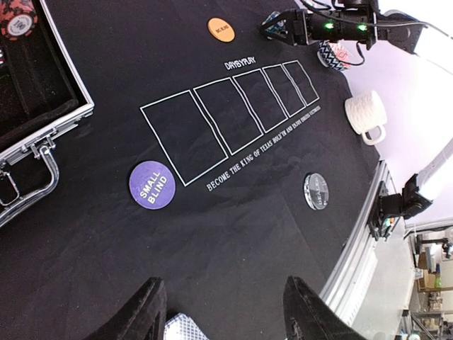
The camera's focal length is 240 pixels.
Distance from the fingertips to the purple disc at (x=151, y=180): 6.0 inches.
The Euclidean distance from the gripper fingertips to the orange disc at (x=222, y=31) is 14.5 inches.
